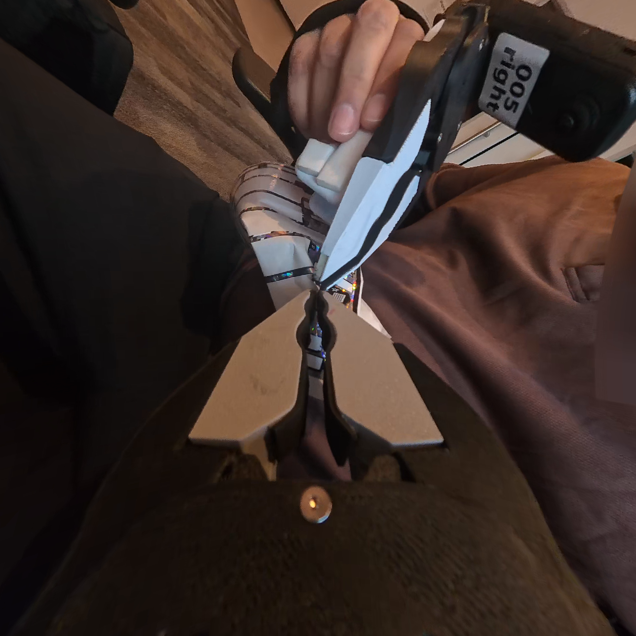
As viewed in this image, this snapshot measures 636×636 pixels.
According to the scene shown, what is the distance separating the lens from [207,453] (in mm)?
62

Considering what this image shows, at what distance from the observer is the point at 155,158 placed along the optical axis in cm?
24.9

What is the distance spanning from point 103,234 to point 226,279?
9.4 centimetres

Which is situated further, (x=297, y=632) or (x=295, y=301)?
(x=295, y=301)

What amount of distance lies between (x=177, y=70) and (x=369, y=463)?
2.021 meters

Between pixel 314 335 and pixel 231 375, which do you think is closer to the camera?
pixel 231 375

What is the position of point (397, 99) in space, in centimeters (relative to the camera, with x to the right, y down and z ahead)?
(3.5, -9.7, 11.9)

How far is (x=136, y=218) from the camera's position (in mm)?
213

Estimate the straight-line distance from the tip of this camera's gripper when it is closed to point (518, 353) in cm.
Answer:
13.7

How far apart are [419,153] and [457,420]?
0.165 metres

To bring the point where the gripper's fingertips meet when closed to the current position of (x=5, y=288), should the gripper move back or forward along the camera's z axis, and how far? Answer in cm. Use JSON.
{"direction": "forward", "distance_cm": 2.4}

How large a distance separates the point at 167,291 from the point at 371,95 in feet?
0.609

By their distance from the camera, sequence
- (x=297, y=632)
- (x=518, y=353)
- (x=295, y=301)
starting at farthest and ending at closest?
(x=518, y=353) > (x=295, y=301) > (x=297, y=632)

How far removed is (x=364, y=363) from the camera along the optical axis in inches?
3.40

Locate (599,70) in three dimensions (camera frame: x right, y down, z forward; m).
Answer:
(0.126, -0.111, 0.119)

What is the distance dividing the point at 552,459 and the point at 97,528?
196 mm

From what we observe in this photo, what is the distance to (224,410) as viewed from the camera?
0.235 feet

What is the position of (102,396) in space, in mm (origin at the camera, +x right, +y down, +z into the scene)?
(-132, 48, 164)

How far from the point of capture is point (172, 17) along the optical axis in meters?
1.541

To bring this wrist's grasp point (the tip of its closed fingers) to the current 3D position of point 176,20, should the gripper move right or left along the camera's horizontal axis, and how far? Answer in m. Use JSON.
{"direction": "left", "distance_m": 0.832}

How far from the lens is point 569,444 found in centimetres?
14.2

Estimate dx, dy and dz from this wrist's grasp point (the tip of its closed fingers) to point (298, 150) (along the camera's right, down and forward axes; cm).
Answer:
(-2.3, -18.2, 16.2)

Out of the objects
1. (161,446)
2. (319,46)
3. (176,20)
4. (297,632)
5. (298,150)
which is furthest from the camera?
(176,20)

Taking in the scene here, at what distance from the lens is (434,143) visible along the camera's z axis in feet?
0.516

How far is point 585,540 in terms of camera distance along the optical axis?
0.450 ft

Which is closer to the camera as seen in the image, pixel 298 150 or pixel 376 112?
pixel 376 112

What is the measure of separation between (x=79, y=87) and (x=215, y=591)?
82.3cm
